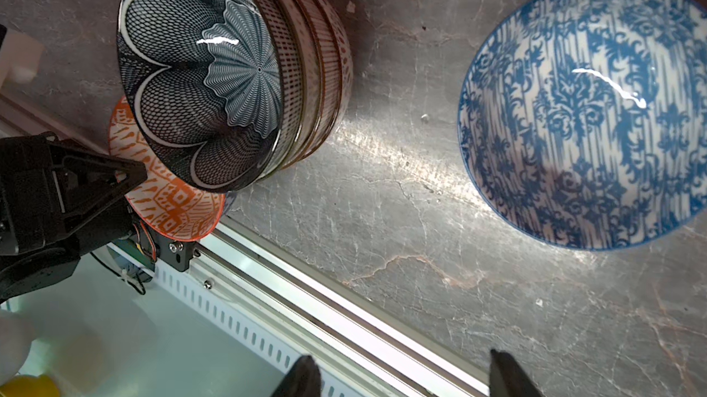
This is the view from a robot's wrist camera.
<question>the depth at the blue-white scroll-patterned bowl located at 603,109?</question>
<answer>20.9 centimetres from the camera.</answer>
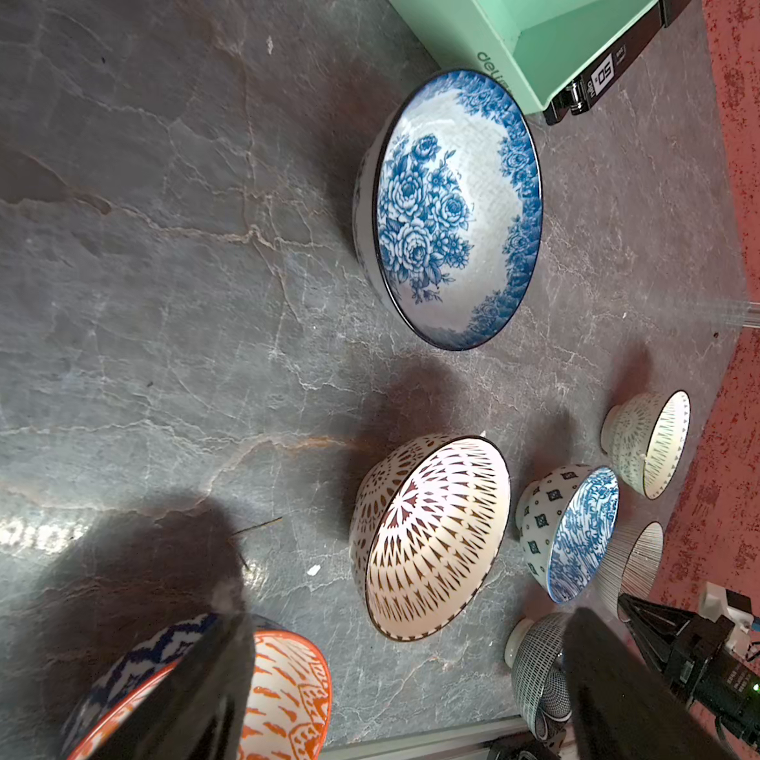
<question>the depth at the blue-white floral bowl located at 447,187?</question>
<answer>25.0 centimetres from the camera.</answer>
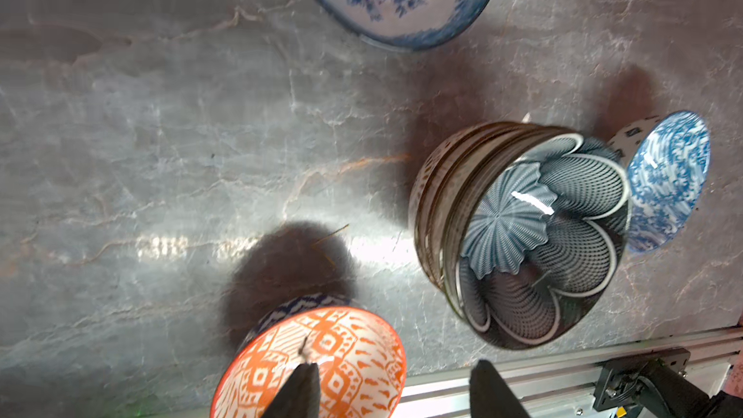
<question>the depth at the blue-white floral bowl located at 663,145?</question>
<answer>31.1 centimetres from the camera.</answer>
